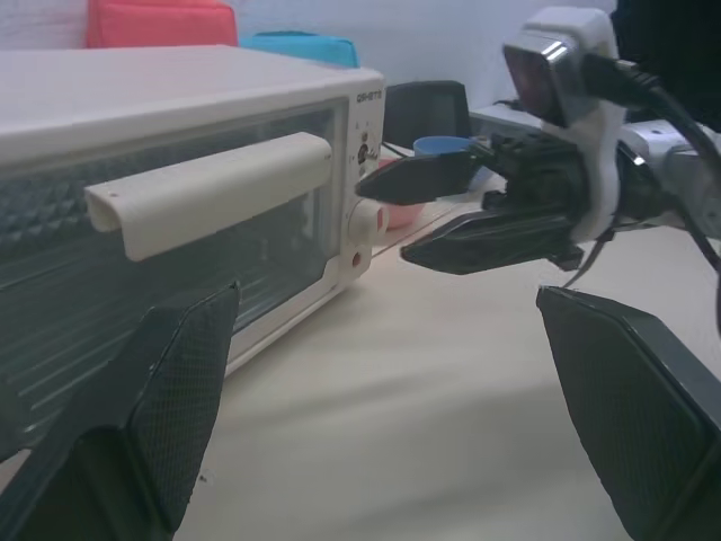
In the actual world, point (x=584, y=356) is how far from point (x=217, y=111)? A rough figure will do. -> About 185 mm
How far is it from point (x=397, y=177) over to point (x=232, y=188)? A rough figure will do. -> About 111 mm
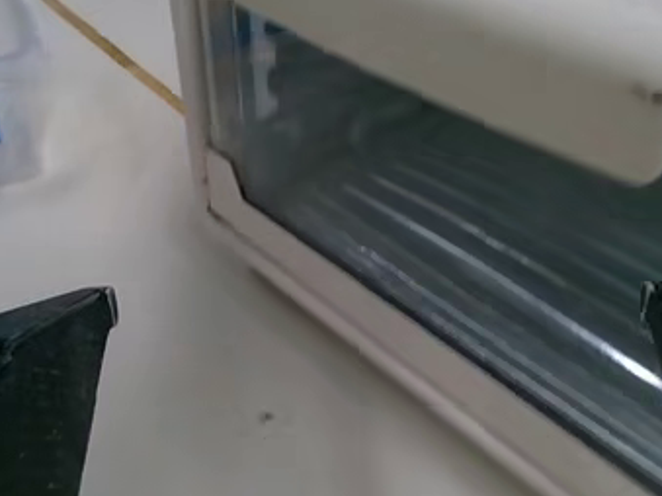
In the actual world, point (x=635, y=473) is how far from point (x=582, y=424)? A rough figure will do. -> About 20 mm
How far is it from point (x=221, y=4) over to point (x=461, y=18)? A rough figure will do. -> About 139 mm
